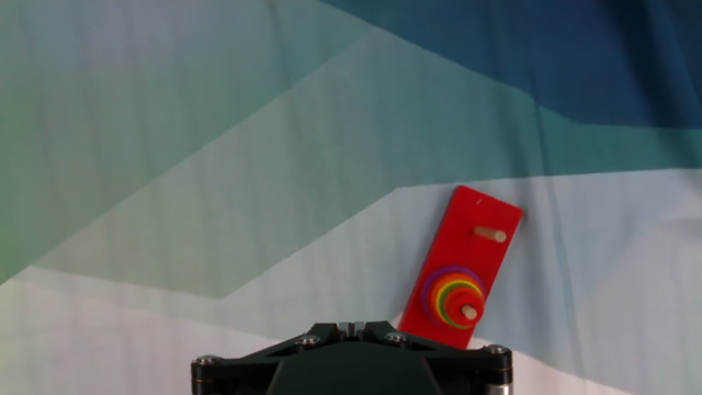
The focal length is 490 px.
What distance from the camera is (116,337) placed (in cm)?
41.2

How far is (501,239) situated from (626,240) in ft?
0.494

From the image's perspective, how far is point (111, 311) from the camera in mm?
411

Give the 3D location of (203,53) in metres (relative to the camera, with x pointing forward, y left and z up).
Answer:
(0.408, 0.125, 0.124)

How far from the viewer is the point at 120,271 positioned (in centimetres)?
41.1

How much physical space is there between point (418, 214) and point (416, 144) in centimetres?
5.9

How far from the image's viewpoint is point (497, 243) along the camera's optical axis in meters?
0.411

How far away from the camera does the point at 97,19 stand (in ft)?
1.325

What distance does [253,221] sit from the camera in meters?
0.414

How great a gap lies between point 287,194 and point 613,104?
0.286 metres

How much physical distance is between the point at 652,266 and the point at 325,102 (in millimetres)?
313

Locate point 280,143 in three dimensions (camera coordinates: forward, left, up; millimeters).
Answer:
(413, 63, 51)

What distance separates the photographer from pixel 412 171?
418mm

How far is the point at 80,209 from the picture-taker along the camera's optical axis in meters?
0.408

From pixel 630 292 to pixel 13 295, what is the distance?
51.8cm

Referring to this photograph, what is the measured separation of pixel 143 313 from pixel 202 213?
9.6 cm

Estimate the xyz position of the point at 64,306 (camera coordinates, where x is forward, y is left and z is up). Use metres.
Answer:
(0.410, 0.240, -0.084)

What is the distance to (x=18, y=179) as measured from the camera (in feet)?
1.329
